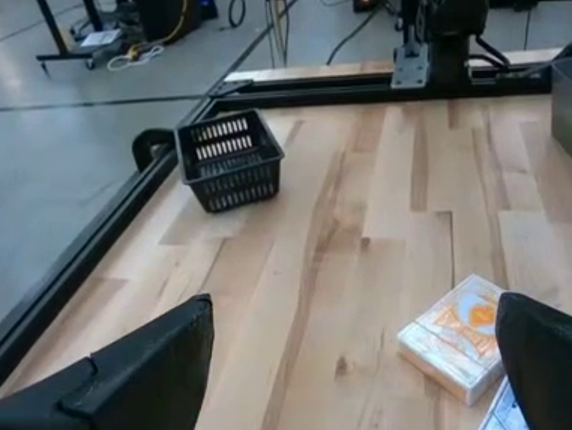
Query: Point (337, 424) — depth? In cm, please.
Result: roughly 32.2 cm
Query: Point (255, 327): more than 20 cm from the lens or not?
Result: yes
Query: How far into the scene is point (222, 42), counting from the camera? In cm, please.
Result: roughly 424.8 cm
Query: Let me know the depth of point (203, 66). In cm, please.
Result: roughly 382.8 cm
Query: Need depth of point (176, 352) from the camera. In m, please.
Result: roughly 0.085 m
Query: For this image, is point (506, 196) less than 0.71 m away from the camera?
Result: yes
